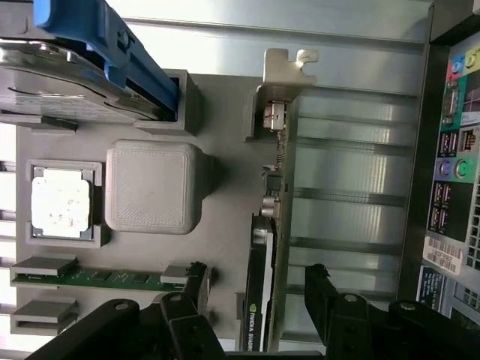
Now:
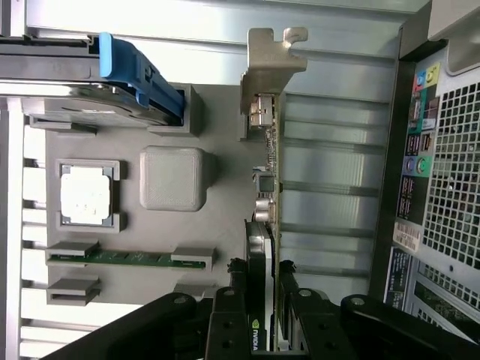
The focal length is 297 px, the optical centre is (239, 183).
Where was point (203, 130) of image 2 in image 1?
[202, 128]
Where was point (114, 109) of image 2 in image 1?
[80, 91]
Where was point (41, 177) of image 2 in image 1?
[12, 182]
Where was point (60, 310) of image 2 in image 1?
[31, 338]
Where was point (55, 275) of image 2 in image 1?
[25, 297]
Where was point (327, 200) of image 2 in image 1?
[344, 210]
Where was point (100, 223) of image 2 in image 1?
[77, 236]
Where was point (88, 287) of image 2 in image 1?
[62, 313]
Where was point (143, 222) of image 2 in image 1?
[129, 235]
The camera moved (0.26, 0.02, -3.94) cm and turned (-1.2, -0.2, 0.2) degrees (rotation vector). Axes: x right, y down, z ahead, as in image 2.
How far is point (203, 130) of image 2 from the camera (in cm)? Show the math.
Match in image 1: (202, 128)
Lens distortion: small
Without the rotation = (202, 128) rotated by (1.2, 0.2, -0.2) degrees = (203, 122)
Shift in y = 122 - 130 = -8 px, too small to triangulate
Depth ≈ 26.7 cm
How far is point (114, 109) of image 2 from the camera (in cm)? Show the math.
Match in image 1: (80, 91)
Lens distortion: small
Without the rotation = (80, 91) rotated by (1.2, 0.2, -0.2) degrees = (80, 85)
Shift in x = 80 - 114 = -34 px
Pixels from centre = 80 - 239 = -159 px
Depth = (focal length · move right - pixels from centre · move ahead) / shift = (297 · 0.26 - (-159) · (-3.94)) / (-34) = (77.22 - 626.46) / (-34) = -549.24 / (-34) = 16.2 cm
